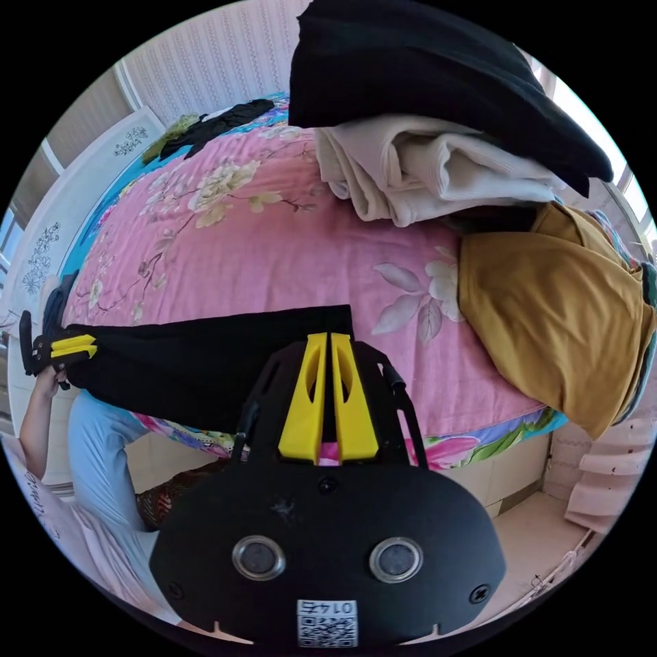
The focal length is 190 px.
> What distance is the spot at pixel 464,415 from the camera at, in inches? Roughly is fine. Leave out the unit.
7
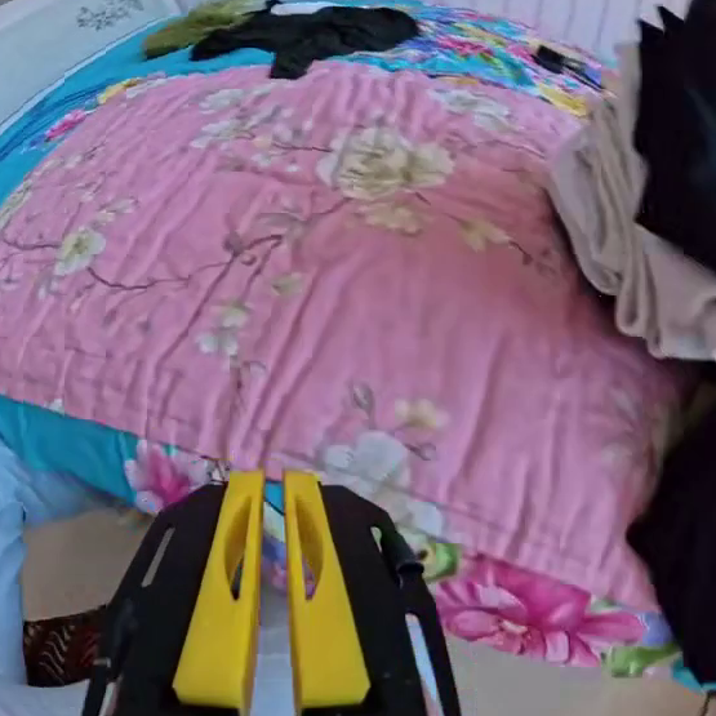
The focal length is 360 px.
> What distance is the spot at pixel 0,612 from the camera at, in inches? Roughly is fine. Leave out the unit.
9
